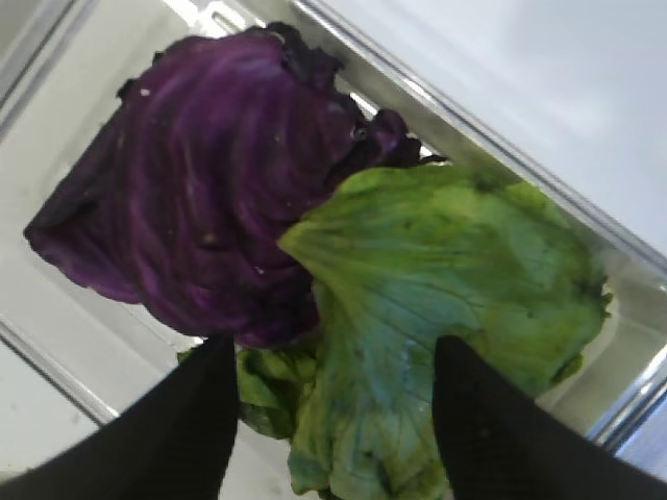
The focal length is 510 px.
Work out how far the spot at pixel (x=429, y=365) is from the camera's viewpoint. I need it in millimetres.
157mm

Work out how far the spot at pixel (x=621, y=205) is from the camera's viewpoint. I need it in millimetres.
180mm

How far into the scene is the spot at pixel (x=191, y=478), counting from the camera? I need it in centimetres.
8.8cm

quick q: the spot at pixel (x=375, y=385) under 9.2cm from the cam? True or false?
false

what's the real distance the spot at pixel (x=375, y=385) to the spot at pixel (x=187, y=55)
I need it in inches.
4.6in

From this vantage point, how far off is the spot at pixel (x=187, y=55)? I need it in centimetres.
16.1cm

